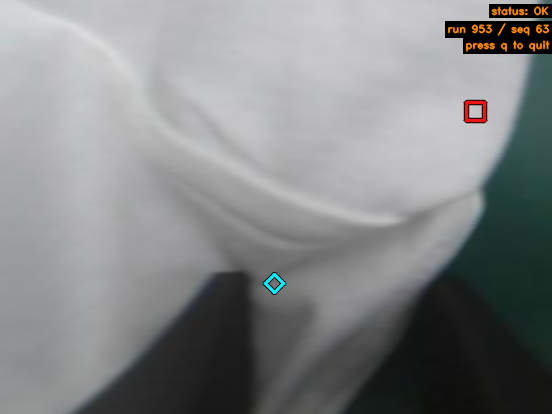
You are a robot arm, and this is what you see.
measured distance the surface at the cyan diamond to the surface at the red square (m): 0.05
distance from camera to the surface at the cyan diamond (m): 0.12
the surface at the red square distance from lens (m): 0.11
